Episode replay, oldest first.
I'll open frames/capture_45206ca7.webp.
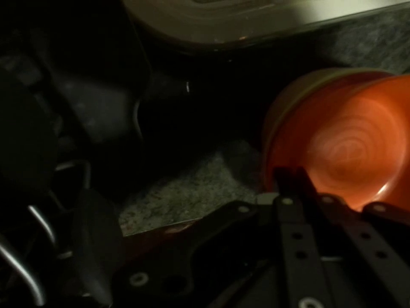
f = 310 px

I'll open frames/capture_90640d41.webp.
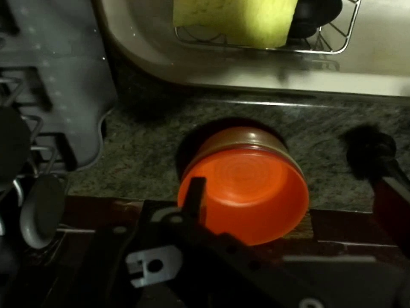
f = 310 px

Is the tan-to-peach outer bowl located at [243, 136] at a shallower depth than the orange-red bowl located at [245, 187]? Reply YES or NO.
YES
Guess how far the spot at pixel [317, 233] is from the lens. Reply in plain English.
Depth: 13.6 inches.
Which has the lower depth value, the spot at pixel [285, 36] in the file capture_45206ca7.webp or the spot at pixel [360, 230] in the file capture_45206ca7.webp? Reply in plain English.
The spot at pixel [360, 230] in the file capture_45206ca7.webp is closer.
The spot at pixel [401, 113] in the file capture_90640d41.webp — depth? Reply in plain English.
The spot at pixel [401, 113] in the file capture_90640d41.webp sits about 11.3 inches away.
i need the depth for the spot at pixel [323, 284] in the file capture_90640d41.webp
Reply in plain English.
Somewhere near 3.2 inches.
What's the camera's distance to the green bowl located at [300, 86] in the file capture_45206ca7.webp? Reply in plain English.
I'd estimate 7.7 inches.
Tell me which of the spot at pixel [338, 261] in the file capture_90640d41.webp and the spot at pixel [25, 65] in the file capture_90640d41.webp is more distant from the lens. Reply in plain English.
That's the spot at pixel [25, 65] in the file capture_90640d41.webp.
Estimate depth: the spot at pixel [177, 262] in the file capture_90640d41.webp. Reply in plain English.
I'd estimate 4.5 inches.
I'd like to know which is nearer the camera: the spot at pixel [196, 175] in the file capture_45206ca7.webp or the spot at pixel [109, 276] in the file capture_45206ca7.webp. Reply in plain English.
The spot at pixel [109, 276] in the file capture_45206ca7.webp is closer to the camera.
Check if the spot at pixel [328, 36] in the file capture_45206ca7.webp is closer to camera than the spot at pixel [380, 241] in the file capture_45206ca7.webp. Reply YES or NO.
NO
